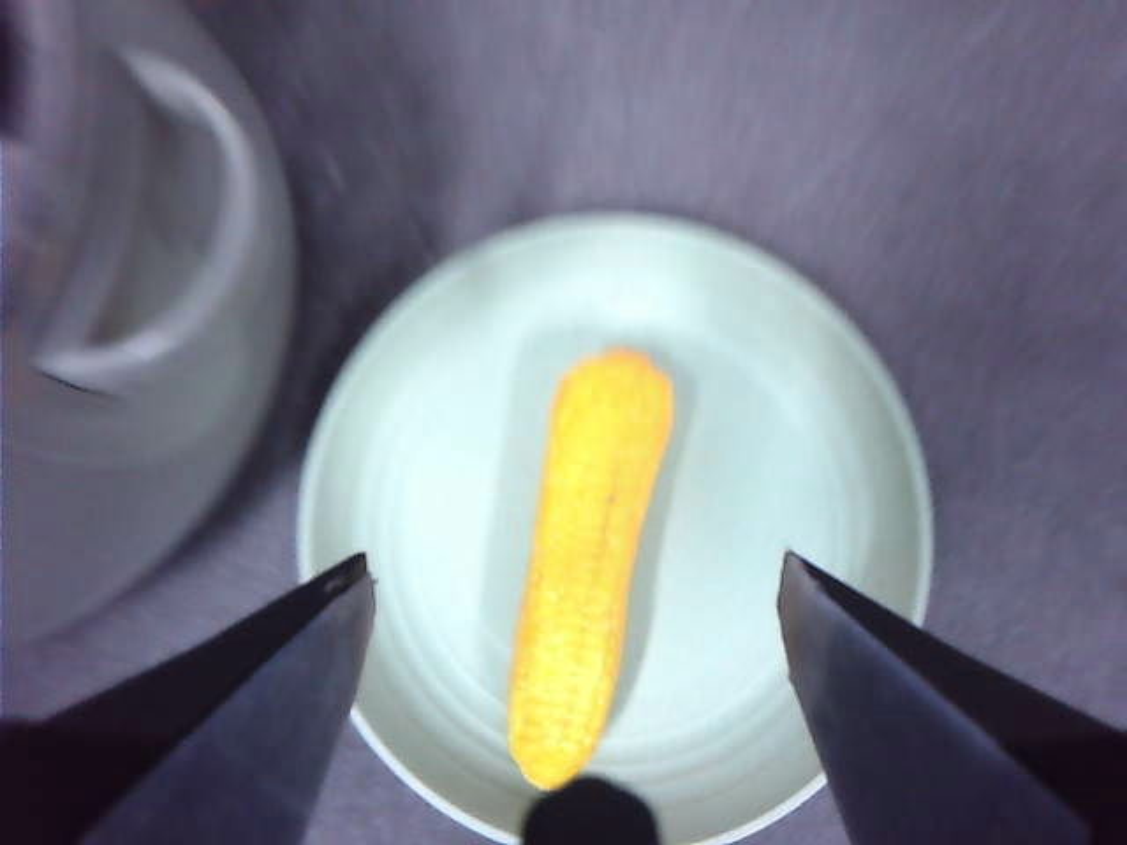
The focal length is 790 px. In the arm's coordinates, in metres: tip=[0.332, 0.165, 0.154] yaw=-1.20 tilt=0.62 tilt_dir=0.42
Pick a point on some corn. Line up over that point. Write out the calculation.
Corn: at (590, 557)
Spot straight below the gripper: (587, 592)
Gap right in the image: about 0.001 m
Gap up in the image: about 0.010 m
Image right, in the arm's axes = (cos(yaw), sin(yaw)) = (cos(-1.20), sin(-1.20)) = (0.362, -0.932)
Image up, in the arm's axes = (-sin(yaw), cos(yaw)) = (0.932, 0.362)
Move = gap right * image right + gap up * image up = 0.001 * (0.362, -0.932) + 0.010 * (0.932, 0.362) = (0.010, 0.003) m
New position = tip + move = (0.332, 0.165) + (0.010, 0.003) = (0.342, 0.168) m
Distance to move = sqrt(0.010^2 + 0.003^2) = 0.010 m
Already lined up (within 0.02 m)? 0.010 < 0.02, so yes
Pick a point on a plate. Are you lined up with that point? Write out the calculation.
Plate: at (795, 439)
Spot straight below the gripper: (587, 592)
Gap right in the image: about 0.071 m
Gap up in the image: about 0.054 m
Image right, in the arm's axes = (cos(yaw), sin(yaw)) = (cos(-1.20), sin(-1.20)) = (0.362, -0.932)
Image up, in the arm's axes = (-sin(yaw), cos(yaw)) = (0.932, 0.362)
Move = gap right * image right + gap up * image up = 0.071 * (0.362, -0.932) + 0.054 * (0.932, 0.362) = (0.076, -0.047) m
New position = tip + move = (0.332, 0.165) + (0.076, -0.047) = (0.408, 0.118) m
Distance to move = sqrt(0.076^2 + (-0.047)^2) = 0.089 m
Lined up (within 0.02 m)? 0.089 >= 0.02, so no
